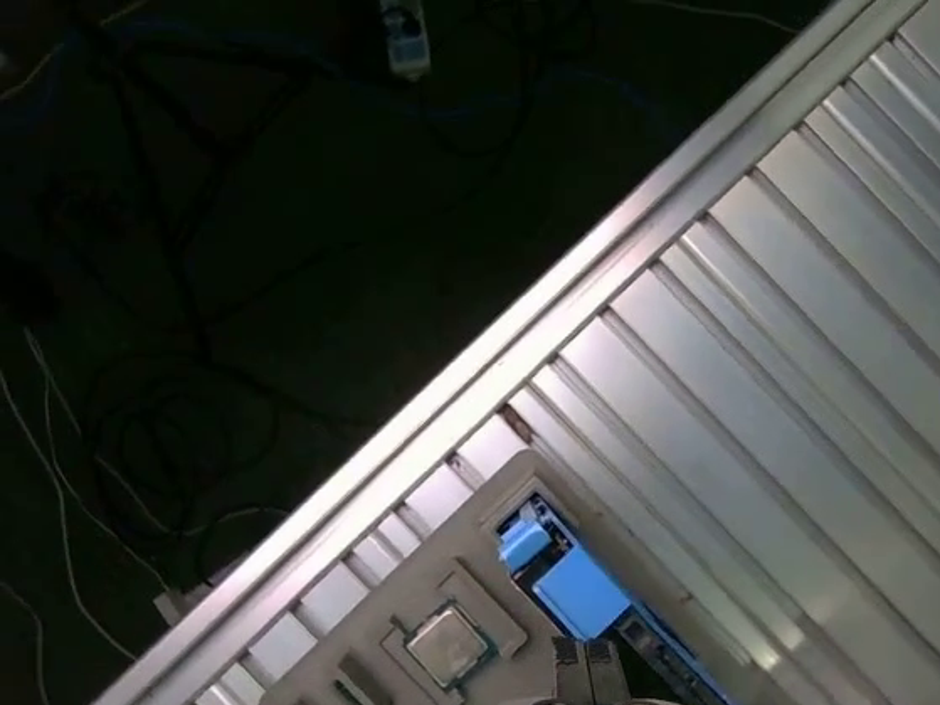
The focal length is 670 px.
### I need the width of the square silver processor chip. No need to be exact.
To grasp the square silver processor chip, the gripper must open about 34 mm.

